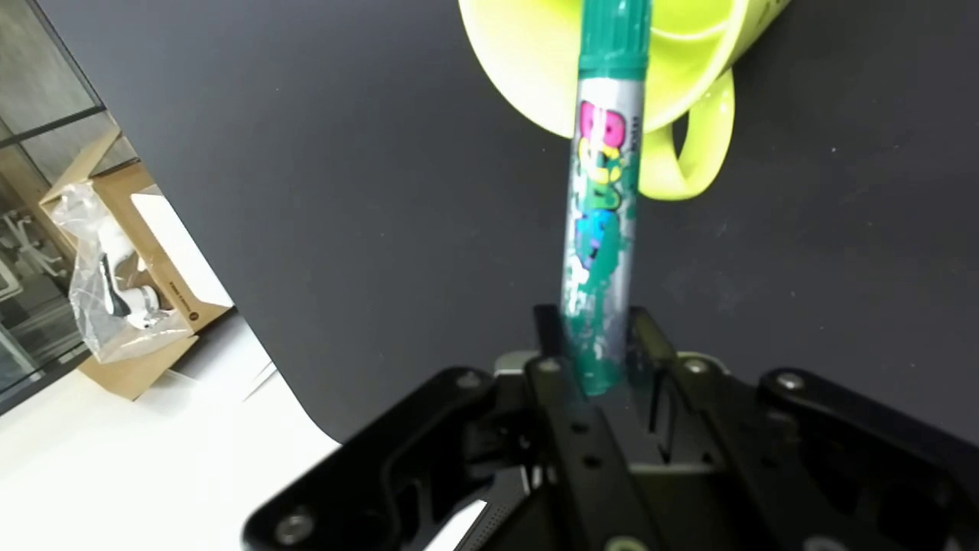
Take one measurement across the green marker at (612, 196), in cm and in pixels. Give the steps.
Physical span ≈ 1.8 cm
Opposite edges: (569, 193), (637, 199)
Apparent span = √((637 - 569)² + (199 - 193)²) = 68 px
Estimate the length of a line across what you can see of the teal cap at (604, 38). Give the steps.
Physical span ≈ 1.7 cm
Opposite edges: (581, 37), (648, 40)
Apparent span = √((648 - 581)² + (40 - 37)²) = 67 px
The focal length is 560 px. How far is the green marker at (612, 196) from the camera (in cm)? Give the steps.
Distance = focal length · physical span / apparent span = 560 · 1.8 / 68 = 14.8 cm
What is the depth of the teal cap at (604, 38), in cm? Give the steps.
Distance = focal length · physical span / apparent span = 560 · 1.7 / 67 = 14.2 cm
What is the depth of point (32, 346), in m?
4.702
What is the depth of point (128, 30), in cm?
50.7
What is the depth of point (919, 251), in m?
0.231
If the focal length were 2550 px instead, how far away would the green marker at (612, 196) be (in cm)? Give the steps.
Distance = focal length · physical span / apparent span = 2550 · 1.8 / 68 = 67.5 cm
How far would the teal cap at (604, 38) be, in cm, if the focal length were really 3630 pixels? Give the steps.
Distance = focal length · physical span / apparent span = 3630 · 1.7 / 67 = 92.1 cm
